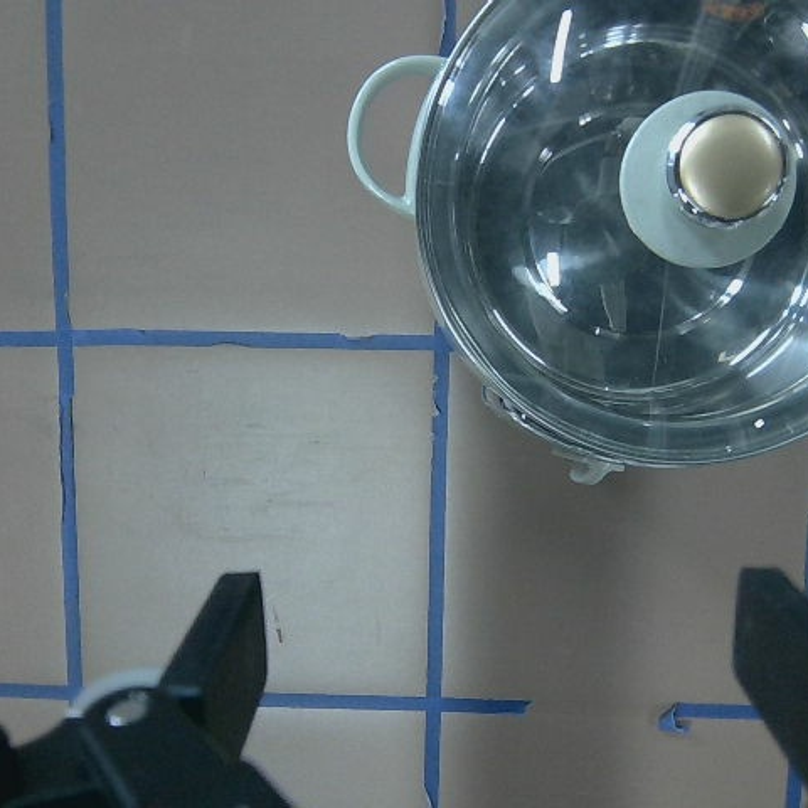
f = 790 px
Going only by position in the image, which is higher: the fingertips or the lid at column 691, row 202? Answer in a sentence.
The lid at column 691, row 202 is higher in the image.

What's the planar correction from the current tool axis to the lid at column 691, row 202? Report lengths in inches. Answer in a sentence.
Aligning the claw with the lid at column 691, row 202 in the end effector's frame takes 3.0 in to the right and 3.2 in up.

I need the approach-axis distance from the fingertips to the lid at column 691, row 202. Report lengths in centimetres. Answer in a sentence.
For the fingertips to be even with the lid at column 691, row 202, the arm must advance 14.9 cm.

